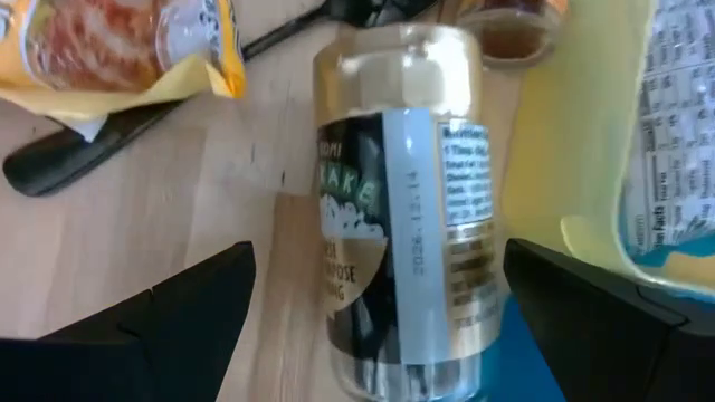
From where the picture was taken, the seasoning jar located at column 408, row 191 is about 3.9 inches away.
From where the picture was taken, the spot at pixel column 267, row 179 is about 5.8 inches away.
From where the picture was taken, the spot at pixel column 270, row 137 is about 5.9 inches away.
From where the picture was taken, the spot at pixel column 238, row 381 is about 5.7 inches away.
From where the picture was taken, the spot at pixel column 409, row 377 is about 4.0 inches away.
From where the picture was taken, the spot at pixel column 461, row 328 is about 4.0 inches away.
